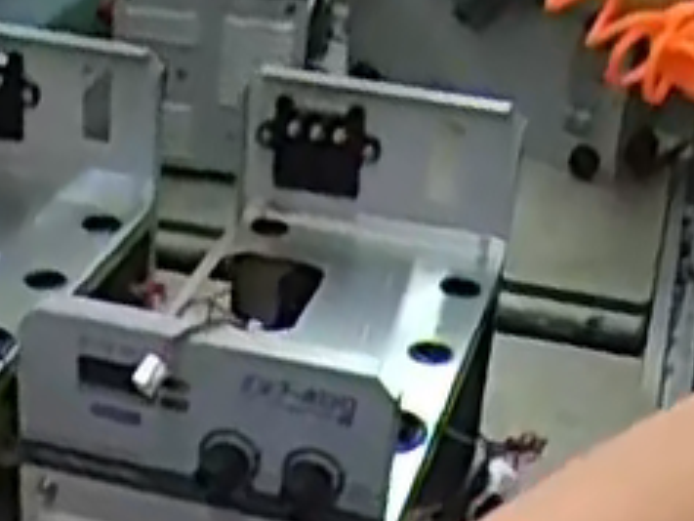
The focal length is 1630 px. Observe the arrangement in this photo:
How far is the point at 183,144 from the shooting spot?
1.583 meters

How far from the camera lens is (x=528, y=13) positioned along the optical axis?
1.604 m

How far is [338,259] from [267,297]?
0.244 ft

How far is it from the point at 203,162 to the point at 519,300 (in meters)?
0.339

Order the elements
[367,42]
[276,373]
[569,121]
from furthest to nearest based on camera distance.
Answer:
[367,42]
[569,121]
[276,373]

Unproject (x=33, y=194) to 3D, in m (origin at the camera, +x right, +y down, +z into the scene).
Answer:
(-0.222, -0.047, 1.150)

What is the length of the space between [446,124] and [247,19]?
1.709ft

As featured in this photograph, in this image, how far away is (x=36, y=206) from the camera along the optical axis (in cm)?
115.1

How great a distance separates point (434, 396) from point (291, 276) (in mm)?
167

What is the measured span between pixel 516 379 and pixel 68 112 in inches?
15.50

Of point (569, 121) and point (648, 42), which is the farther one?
point (569, 121)

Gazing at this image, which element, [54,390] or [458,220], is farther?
[458,220]

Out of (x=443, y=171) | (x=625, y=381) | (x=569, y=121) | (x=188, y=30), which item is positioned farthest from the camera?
(x=569, y=121)

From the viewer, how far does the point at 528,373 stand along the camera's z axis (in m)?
1.248

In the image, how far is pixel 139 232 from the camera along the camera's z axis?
44.39 inches

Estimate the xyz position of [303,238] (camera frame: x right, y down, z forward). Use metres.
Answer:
(-0.029, -0.014, 1.068)

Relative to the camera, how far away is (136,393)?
74.6 cm

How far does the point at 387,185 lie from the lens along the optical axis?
3.581 ft

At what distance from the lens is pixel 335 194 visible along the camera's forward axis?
1.099 m

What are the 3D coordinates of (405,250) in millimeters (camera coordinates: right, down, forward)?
(38, -7, 1080)

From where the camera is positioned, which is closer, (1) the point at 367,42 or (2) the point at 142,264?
(2) the point at 142,264

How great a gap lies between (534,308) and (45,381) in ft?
2.577

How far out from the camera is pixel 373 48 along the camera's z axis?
208.2 centimetres
